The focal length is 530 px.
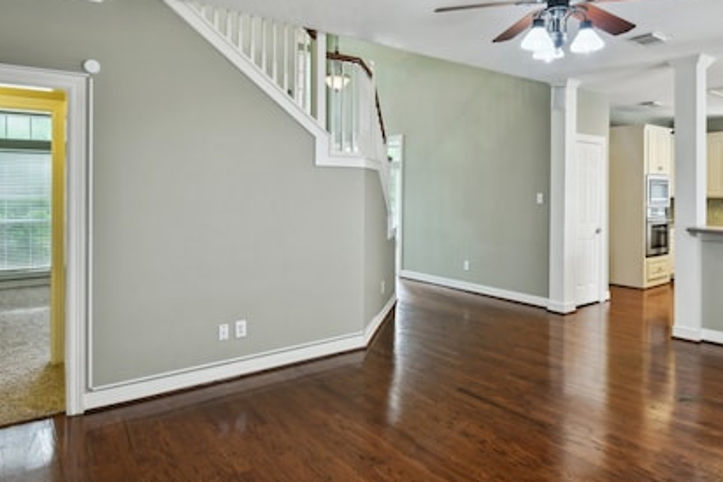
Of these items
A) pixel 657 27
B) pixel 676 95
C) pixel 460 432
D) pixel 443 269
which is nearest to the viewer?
pixel 460 432

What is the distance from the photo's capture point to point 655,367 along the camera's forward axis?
392cm

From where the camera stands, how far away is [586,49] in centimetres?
259

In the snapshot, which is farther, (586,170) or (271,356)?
(586,170)

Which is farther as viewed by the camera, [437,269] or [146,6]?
[437,269]

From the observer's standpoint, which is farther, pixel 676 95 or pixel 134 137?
pixel 676 95

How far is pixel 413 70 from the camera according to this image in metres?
7.33

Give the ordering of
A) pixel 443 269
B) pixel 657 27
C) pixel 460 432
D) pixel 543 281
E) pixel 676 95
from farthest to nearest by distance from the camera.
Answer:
pixel 443 269
pixel 543 281
pixel 676 95
pixel 657 27
pixel 460 432

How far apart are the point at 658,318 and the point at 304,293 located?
3763 millimetres

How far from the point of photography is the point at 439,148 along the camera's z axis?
23.3ft

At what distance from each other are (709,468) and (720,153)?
6482 millimetres

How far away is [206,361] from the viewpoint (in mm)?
3877

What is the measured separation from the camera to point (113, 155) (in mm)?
3433

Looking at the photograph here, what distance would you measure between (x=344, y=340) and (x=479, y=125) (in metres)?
3.48

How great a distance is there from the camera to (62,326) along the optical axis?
4372 millimetres

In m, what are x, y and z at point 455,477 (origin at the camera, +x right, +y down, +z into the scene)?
(0.45, 1.10, 2.55)

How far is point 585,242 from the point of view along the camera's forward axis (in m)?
5.94

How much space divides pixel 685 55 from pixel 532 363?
9.80 ft

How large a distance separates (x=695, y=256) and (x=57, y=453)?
4.87 meters

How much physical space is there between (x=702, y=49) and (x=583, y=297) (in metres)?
2.96

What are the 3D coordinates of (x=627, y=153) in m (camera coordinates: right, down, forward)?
(3.60, -1.19, 6.72)

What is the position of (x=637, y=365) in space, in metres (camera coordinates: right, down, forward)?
(2.15, 0.96, 3.97)

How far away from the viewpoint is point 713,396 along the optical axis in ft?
11.0
